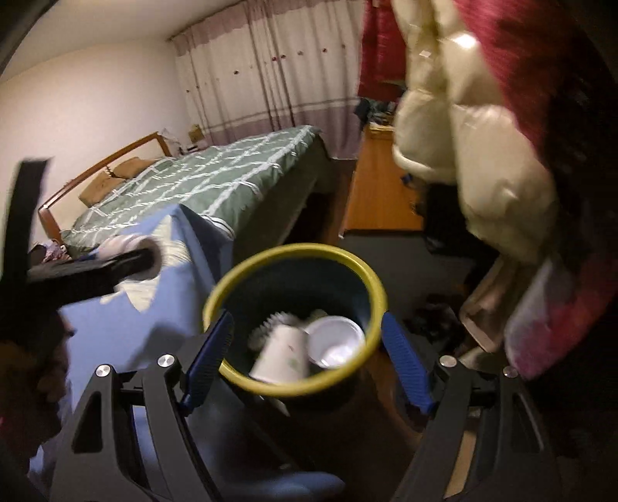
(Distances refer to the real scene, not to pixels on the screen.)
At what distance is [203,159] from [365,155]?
142.7 cm

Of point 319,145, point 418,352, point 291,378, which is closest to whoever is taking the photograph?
point 418,352

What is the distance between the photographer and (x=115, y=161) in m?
1.877

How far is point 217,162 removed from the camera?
5.167 feet

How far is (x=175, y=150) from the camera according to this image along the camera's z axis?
9.062 feet

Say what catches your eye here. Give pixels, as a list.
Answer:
- dark bin (293, 320)

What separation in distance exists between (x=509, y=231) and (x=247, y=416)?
11.81 inches

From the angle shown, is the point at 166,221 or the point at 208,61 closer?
the point at 166,221

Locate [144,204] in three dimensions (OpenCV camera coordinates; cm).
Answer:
(-104.6, -31.2, 124.9)

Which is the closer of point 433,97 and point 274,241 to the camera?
point 433,97

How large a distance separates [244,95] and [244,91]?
5.6cm

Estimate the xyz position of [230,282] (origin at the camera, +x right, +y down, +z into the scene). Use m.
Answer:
(-0.112, 0.042, 0.333)

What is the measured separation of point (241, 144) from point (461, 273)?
6.436 ft

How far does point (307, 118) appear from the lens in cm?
253.1

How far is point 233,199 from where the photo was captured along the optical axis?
35.37 inches

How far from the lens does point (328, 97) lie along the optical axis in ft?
7.593

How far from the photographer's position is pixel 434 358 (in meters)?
0.076

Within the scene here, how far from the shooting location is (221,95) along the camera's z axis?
99.43 inches
